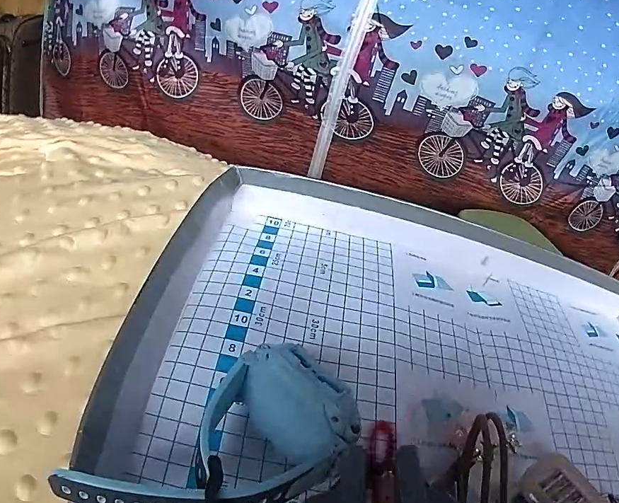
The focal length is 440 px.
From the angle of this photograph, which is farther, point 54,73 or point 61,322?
point 54,73

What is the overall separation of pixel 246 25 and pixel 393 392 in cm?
76.1

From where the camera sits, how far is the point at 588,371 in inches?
9.74

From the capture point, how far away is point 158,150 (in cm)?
35.7

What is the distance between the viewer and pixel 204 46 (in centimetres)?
79.3

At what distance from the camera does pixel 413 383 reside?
0.211m

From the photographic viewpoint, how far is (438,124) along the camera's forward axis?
779mm

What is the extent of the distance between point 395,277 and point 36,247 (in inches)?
8.80

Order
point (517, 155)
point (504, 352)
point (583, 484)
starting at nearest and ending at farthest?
point (583, 484)
point (504, 352)
point (517, 155)

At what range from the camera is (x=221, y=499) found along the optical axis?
109 mm

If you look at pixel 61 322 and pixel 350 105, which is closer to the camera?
pixel 61 322

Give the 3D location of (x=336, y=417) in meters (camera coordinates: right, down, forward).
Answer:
(0.009, 0.058, 0.144)

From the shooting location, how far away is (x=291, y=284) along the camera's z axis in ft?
0.825

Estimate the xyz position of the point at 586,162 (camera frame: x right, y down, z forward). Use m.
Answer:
(0.546, -0.212, 0.749)

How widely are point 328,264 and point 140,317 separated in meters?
0.128

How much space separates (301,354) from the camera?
6.42 inches

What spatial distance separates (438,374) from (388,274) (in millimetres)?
79
